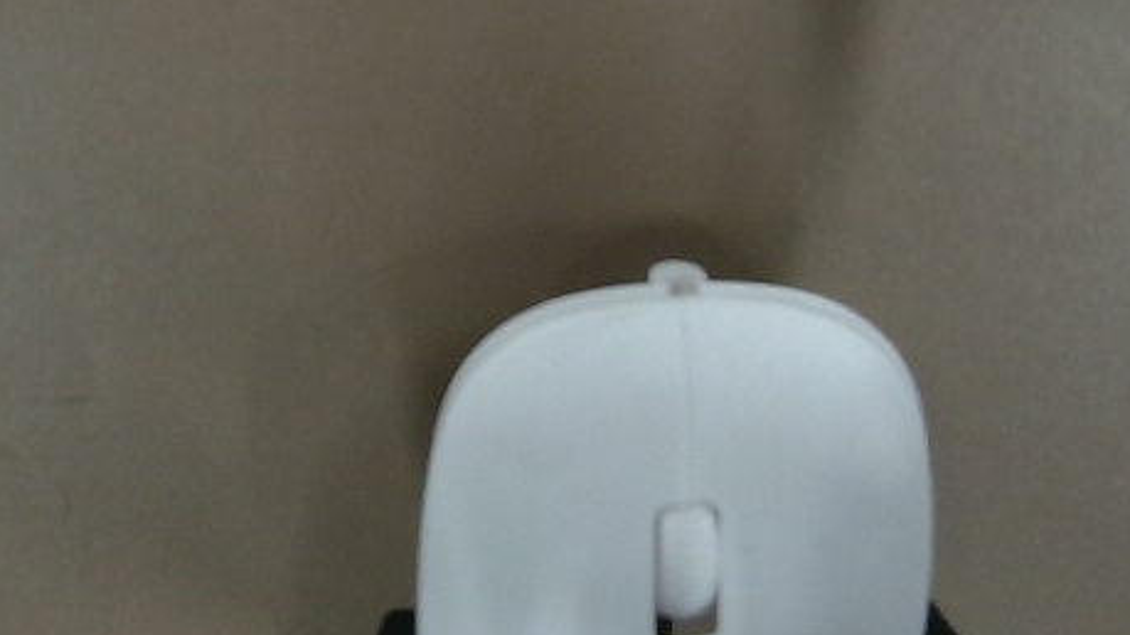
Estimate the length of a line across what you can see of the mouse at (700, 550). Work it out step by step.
Actual size ≈ 5.6 cm
Edge pixels: (419, 550), (929, 550)
Size in pixels = 929 - 419 = 510 px
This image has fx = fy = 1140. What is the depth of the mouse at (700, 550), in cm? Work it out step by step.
Distance = focal length · actual size / size in pixels = 1140 · 5.6 / 510 = 12.5 cm
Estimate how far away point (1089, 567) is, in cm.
16.0
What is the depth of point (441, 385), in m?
0.138
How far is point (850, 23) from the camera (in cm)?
12.1
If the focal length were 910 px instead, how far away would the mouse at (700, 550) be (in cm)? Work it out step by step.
Distance = focal length · actual size / size in pixels = 910 · 5.6 / 510 = 10.0 cm
